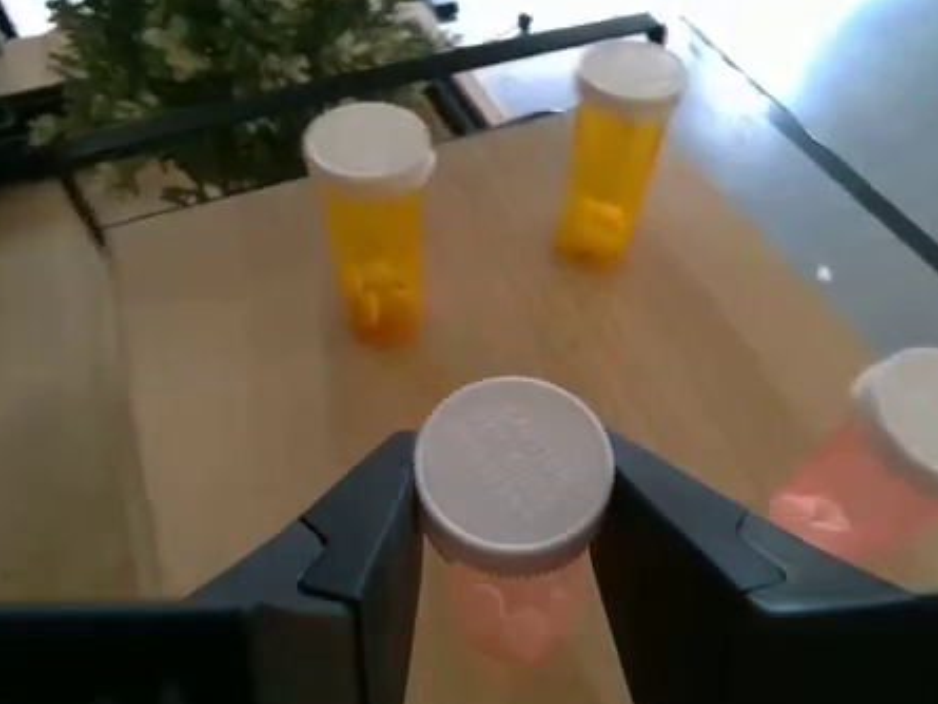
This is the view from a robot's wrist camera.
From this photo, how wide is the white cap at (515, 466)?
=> 2.6 centimeters
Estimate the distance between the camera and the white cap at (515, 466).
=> 8.8 centimeters
